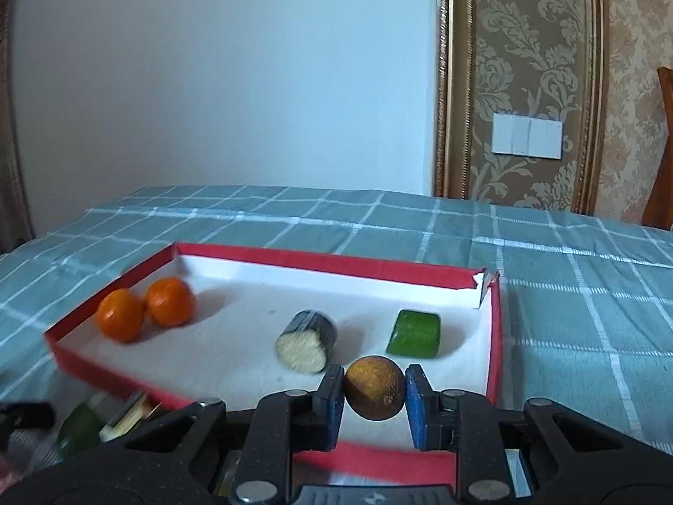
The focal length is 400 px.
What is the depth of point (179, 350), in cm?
27.2
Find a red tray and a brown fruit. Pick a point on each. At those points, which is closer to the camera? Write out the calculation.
Red tray: pixel (493, 345), depth ≈ 24.2 cm
Brown fruit: pixel (374, 388), depth ≈ 12.4 cm
Depths: 12.4 < 24.2
Closer to the camera: brown fruit
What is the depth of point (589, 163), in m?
0.82
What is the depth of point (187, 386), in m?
0.24
